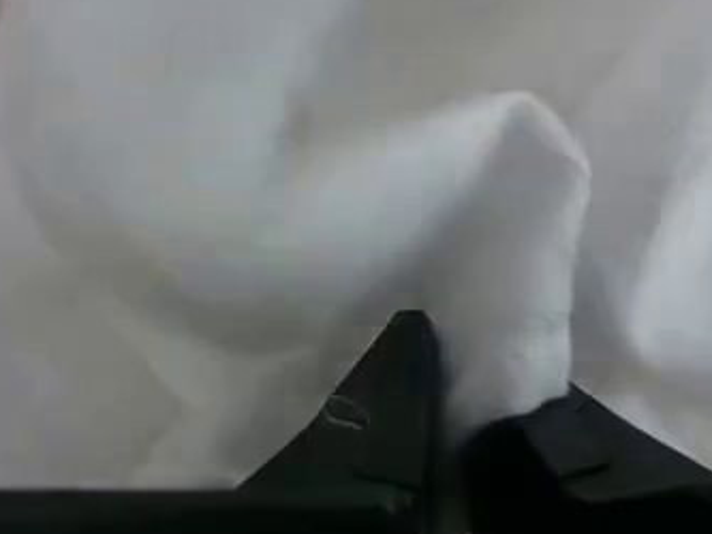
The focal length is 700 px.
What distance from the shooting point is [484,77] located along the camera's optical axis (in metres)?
0.122

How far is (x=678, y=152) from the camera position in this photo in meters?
0.117

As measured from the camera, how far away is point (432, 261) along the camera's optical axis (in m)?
0.107

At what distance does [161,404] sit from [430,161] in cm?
6.6

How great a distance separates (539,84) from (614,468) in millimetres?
79

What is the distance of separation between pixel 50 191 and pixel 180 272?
28 mm

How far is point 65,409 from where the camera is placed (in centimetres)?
12.9

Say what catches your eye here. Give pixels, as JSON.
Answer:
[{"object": "white garment", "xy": [527, 233]}]

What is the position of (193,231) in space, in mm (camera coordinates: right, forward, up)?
(-27, 117, 6)

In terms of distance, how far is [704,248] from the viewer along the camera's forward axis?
0.126 m

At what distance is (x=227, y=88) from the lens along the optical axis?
4.82 inches

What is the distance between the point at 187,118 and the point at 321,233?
0.033 m

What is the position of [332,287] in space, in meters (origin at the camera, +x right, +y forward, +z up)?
(-0.004, 0.113, -0.003)

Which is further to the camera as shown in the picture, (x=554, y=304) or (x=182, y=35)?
(x=182, y=35)

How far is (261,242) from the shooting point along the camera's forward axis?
0.114m

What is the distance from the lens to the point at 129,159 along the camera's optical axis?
11.9 centimetres

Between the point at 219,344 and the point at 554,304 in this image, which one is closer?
the point at 554,304
